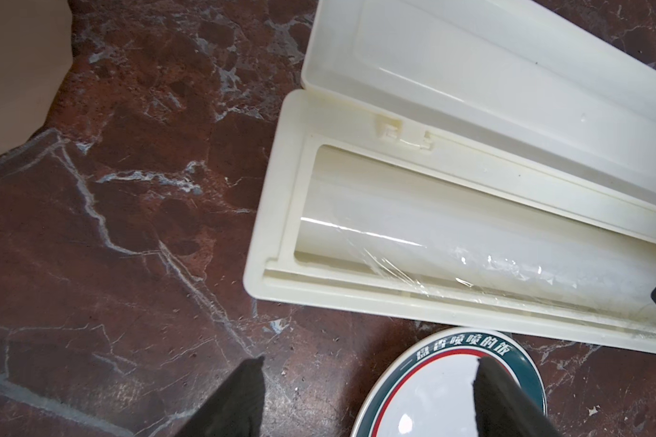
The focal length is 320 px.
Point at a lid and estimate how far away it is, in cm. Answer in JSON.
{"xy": [431, 43], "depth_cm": 16.0}
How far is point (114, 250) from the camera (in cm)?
19.2
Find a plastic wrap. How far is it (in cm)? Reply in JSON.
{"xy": [390, 222], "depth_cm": 16.0}
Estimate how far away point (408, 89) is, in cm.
15.9
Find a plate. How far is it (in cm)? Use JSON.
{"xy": [415, 428], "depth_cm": 25.7}
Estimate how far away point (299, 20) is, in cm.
21.6
